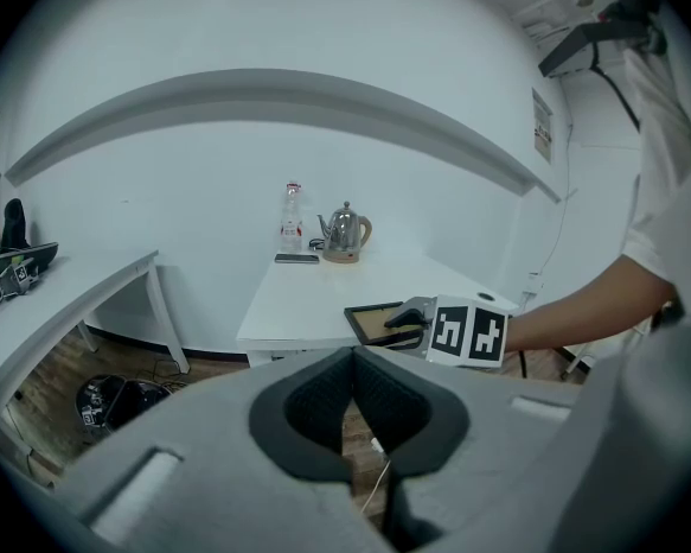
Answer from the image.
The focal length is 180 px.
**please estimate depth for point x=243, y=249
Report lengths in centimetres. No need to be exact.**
About 79 centimetres from the camera.

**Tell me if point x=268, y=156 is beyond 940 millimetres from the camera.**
no

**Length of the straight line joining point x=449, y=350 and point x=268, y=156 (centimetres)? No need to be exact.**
Looks like 89 centimetres.

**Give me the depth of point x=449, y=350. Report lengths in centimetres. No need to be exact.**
Its depth is about 16 centimetres.

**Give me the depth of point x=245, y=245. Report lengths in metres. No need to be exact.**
0.78 metres from the camera.

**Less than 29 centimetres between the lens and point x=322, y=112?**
no

